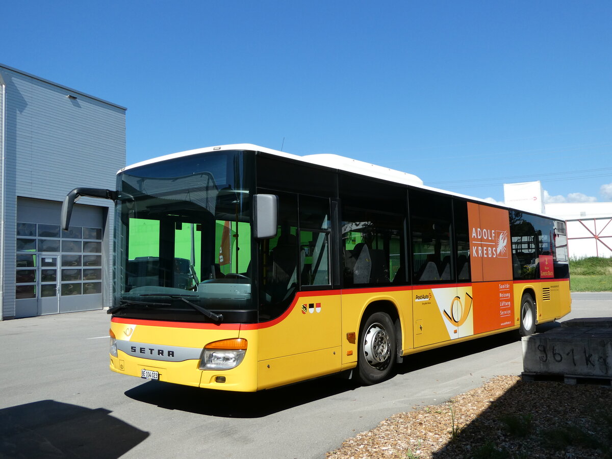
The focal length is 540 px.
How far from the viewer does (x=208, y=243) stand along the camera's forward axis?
19.2ft

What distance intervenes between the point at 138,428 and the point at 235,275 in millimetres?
1909

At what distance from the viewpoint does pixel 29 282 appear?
845 inches

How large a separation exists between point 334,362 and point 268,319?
1.40 m

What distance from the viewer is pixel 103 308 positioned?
24.8 metres

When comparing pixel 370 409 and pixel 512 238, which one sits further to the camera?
pixel 512 238

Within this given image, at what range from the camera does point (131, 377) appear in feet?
28.3

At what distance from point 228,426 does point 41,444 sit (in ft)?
5.95

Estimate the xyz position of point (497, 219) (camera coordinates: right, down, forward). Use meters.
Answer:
(4.16, -0.23, 11.65)

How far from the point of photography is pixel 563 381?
6.97 meters

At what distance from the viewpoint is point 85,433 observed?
5508 mm

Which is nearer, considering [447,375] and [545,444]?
[545,444]

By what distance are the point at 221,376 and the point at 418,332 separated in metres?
3.91

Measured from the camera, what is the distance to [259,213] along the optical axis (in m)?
5.62

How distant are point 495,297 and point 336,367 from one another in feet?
17.9

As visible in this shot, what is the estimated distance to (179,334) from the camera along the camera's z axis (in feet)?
19.3

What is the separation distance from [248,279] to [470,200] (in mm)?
6470

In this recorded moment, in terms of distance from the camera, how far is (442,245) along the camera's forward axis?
944 cm

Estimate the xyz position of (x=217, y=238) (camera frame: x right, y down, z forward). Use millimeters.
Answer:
(-967, 97, 5828)

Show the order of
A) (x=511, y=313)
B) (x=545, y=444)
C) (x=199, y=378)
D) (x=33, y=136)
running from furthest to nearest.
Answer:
(x=33, y=136), (x=511, y=313), (x=199, y=378), (x=545, y=444)

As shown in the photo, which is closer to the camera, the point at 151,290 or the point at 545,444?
the point at 545,444

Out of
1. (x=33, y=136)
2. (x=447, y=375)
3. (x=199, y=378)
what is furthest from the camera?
(x=33, y=136)

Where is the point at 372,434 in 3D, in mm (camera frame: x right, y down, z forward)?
(625, 1944, 5078)
